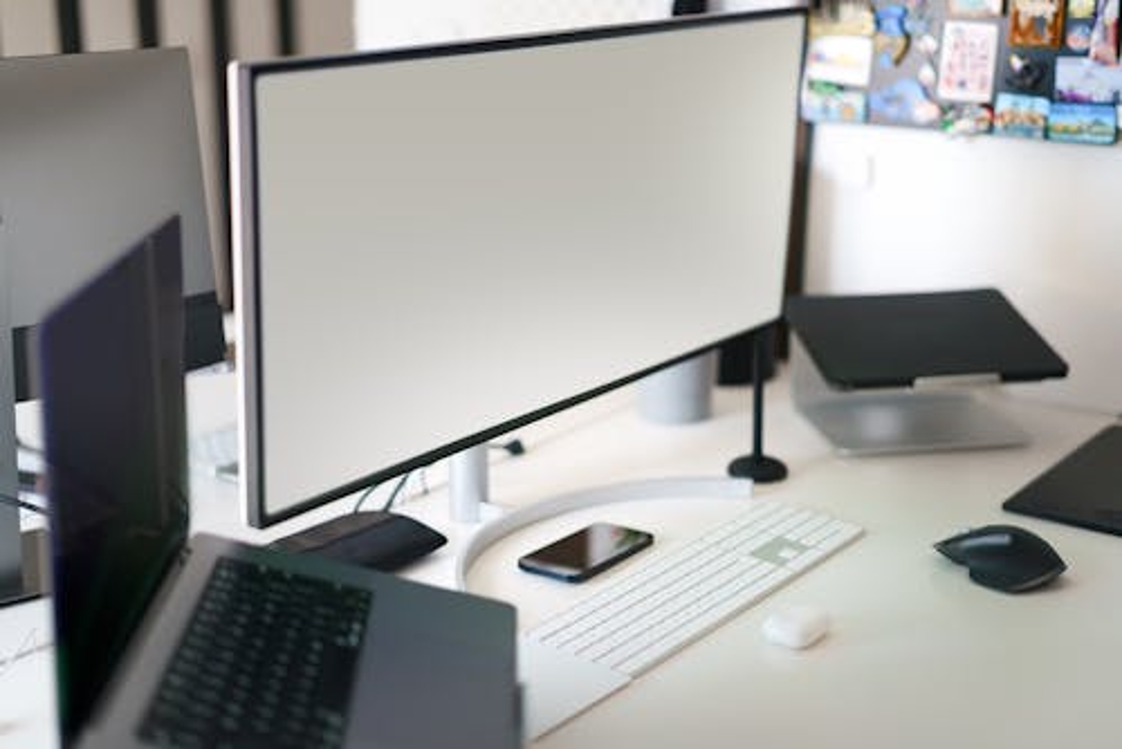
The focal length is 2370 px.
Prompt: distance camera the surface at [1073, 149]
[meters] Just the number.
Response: 2.35

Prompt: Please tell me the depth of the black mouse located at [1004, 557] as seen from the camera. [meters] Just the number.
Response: 1.97

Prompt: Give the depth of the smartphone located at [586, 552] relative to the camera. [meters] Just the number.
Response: 2.01

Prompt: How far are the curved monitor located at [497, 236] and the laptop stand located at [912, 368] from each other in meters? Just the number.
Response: 0.53

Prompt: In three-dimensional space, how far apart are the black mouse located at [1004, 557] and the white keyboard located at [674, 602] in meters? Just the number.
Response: 0.28

